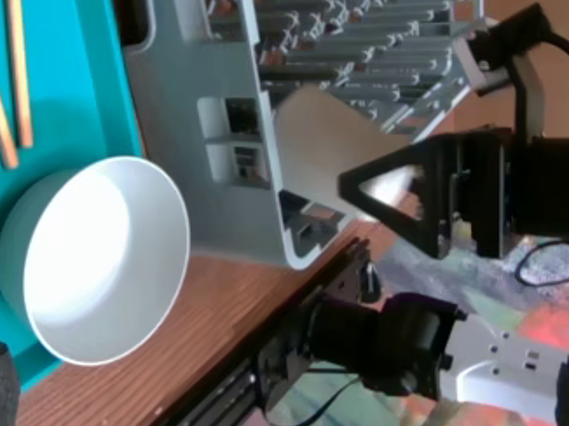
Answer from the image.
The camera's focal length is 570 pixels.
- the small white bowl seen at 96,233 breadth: 11.6 cm
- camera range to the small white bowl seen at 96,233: 36.4 cm
